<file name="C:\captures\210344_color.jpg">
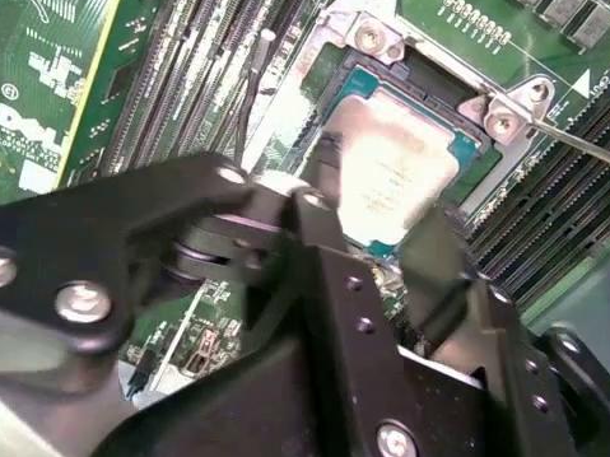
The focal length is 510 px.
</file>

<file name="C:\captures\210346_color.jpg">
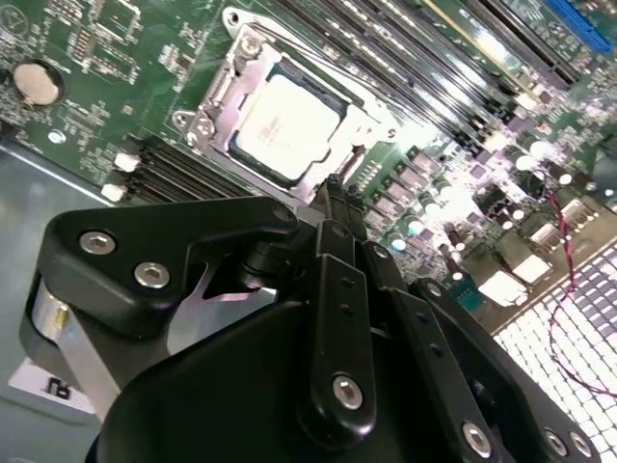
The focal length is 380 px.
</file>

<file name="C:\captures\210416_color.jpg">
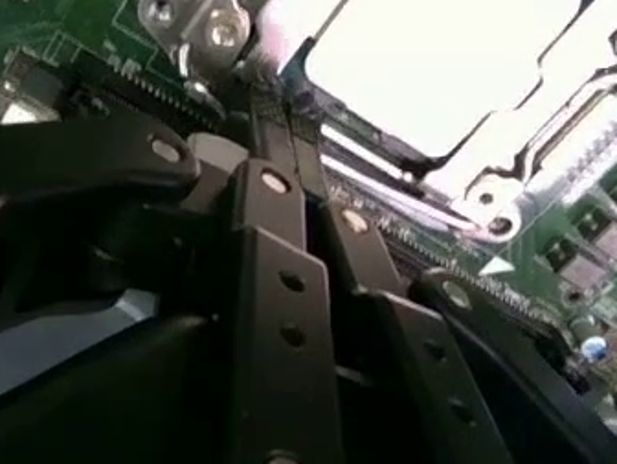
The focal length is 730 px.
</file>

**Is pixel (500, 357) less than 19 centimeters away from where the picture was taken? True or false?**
true

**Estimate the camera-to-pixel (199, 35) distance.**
around 14.2 centimeters

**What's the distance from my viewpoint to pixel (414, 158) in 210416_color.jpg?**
around 16.3 centimeters

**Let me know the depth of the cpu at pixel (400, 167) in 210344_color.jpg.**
around 15.5 centimeters

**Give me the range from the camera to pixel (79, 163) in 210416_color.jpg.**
around 9.6 centimeters

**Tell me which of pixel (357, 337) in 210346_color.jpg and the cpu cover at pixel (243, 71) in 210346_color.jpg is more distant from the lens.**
the cpu cover at pixel (243, 71) in 210346_color.jpg

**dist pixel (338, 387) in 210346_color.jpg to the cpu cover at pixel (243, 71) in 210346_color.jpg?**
around 15.8 centimeters

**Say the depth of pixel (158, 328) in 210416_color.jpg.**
around 8.5 centimeters

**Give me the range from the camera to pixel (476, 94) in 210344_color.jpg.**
around 14.6 centimeters

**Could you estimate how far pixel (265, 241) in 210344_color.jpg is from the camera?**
around 10.4 centimeters

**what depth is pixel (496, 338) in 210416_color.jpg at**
around 11.6 centimeters

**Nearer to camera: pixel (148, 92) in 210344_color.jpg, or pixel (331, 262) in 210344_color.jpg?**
pixel (331, 262) in 210344_color.jpg

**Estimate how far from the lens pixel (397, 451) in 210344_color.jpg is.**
around 6.0 centimeters

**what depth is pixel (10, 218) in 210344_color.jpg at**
around 7.2 centimeters

